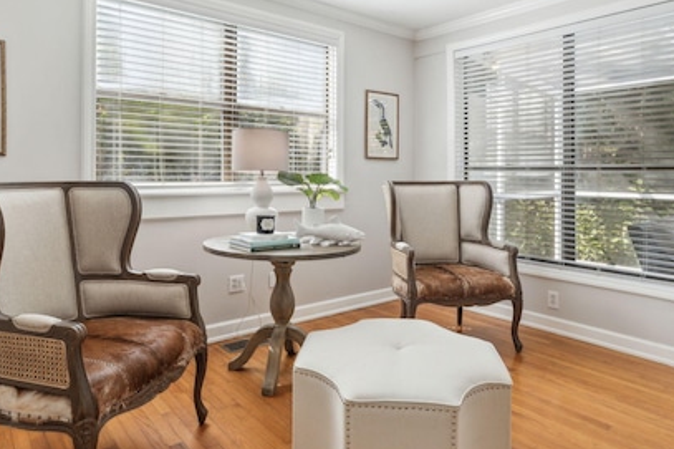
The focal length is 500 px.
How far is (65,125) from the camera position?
2.67 meters

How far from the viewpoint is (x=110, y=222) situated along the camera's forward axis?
224cm

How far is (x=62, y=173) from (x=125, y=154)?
38 centimetres

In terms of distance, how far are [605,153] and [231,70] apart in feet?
8.60

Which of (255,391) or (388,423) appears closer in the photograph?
(388,423)

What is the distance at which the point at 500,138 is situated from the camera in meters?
3.98

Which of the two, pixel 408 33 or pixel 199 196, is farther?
pixel 408 33

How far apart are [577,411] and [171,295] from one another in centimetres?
198

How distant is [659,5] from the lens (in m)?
3.05

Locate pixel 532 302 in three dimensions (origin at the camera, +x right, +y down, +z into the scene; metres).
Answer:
(1.46, 0.57, 3.79)

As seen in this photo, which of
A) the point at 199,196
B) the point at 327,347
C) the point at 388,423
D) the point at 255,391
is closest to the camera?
the point at 388,423

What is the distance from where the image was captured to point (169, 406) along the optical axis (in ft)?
7.99

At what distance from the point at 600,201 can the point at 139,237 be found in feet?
9.96

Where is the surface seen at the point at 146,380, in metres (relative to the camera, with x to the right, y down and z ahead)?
(-0.68, 0.55, 1.80)

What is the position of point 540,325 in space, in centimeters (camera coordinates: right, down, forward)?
(149, 73, 374)

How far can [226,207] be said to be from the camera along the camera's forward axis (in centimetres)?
333

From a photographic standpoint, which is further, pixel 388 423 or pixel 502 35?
pixel 502 35

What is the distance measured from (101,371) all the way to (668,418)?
2483 mm

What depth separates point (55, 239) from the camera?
6.92 feet

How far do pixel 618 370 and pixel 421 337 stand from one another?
5.30 ft

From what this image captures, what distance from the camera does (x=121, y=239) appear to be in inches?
88.7

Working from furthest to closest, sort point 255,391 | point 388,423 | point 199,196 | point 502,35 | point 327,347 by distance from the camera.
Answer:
point 502,35 → point 199,196 → point 255,391 → point 327,347 → point 388,423

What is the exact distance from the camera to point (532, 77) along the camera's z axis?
12.3ft
